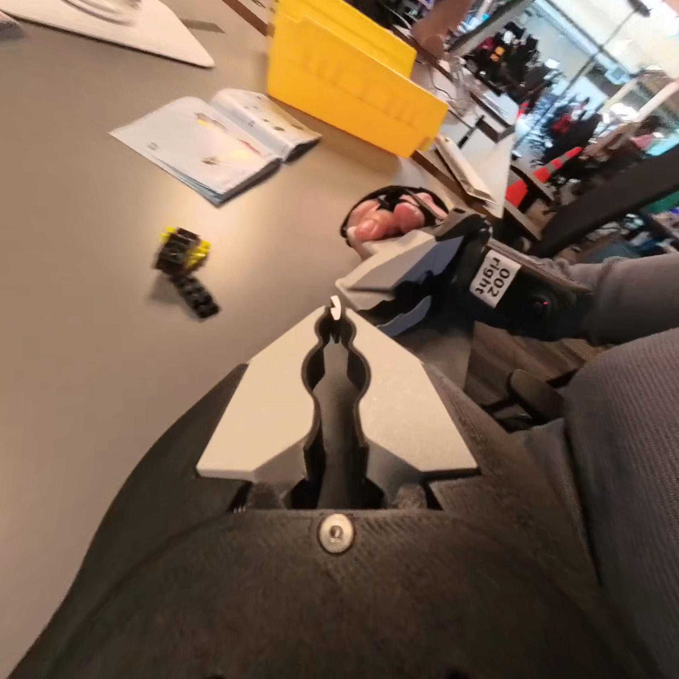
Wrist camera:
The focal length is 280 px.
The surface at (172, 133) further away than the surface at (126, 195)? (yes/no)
Yes
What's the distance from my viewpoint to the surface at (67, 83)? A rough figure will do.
About 10 in from the camera.
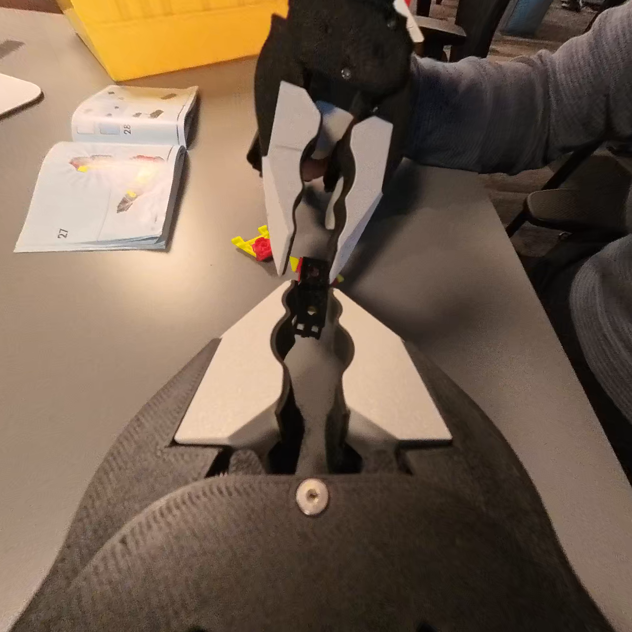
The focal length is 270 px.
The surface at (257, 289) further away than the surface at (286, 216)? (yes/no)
Yes
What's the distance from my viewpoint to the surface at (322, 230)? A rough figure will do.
About 9 in from the camera.
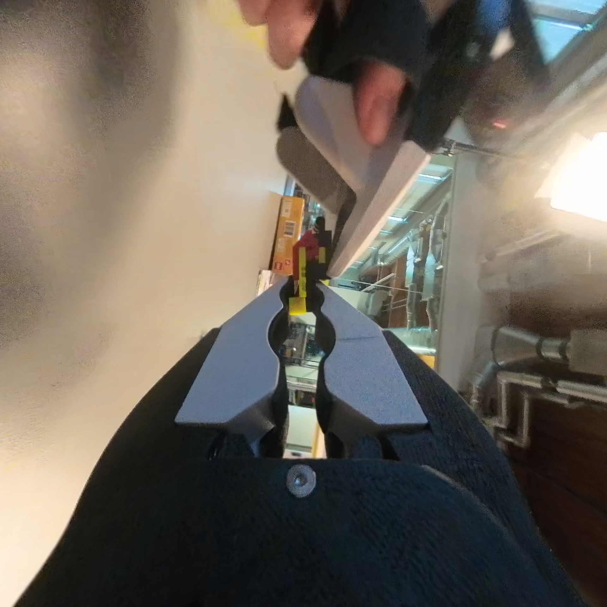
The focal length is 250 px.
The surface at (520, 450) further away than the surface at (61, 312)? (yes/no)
Yes
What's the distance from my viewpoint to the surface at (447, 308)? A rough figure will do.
About 116 in from the camera.
